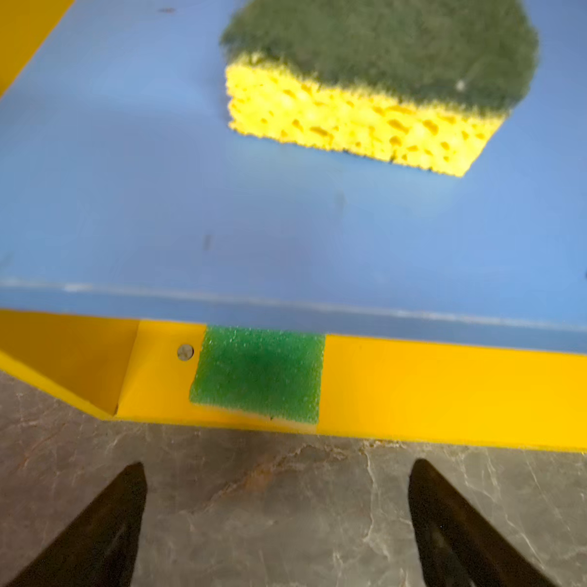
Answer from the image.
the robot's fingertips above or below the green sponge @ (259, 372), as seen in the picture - below
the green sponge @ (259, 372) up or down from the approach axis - down
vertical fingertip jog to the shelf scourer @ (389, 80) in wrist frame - up: 9.4 cm
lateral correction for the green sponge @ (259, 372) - left: 0.8 cm
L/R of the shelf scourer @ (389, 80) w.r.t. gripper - right
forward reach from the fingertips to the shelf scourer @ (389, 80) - 2.1 cm
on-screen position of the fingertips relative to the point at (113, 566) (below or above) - above
